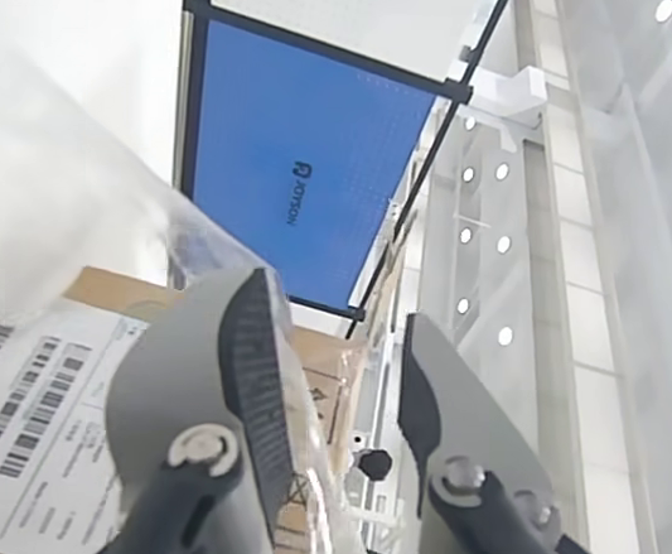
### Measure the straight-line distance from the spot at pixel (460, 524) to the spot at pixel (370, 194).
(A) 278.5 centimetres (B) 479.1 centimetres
A

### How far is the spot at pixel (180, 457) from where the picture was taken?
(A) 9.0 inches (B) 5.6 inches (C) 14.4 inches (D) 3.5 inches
D

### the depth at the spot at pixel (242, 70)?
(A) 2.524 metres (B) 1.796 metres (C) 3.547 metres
A

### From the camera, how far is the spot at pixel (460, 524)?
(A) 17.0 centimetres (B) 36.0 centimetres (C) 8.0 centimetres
C

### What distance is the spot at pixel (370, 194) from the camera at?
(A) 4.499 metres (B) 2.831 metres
B

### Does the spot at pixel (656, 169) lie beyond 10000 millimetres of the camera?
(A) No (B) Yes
A

